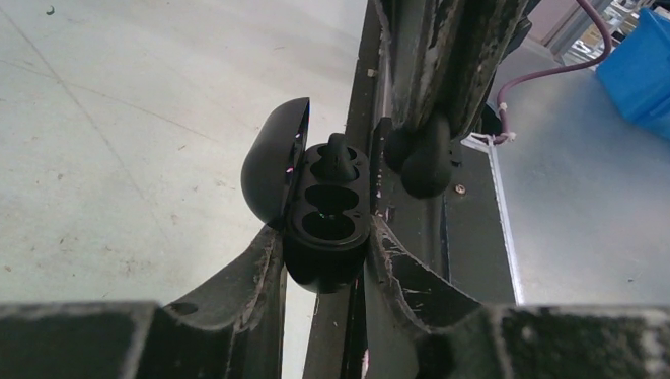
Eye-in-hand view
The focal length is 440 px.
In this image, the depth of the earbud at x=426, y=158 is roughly 10.6 centimetres.
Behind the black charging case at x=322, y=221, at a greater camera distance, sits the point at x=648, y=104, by 49.4 centimetres.
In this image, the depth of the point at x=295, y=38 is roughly 44.2 centimetres.
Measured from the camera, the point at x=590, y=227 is 43.2 centimetres away.
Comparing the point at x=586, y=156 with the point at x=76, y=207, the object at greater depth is the point at x=586, y=156.
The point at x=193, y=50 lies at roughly 37.0 centimetres from the camera.
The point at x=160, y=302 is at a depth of 23.5 centimetres.
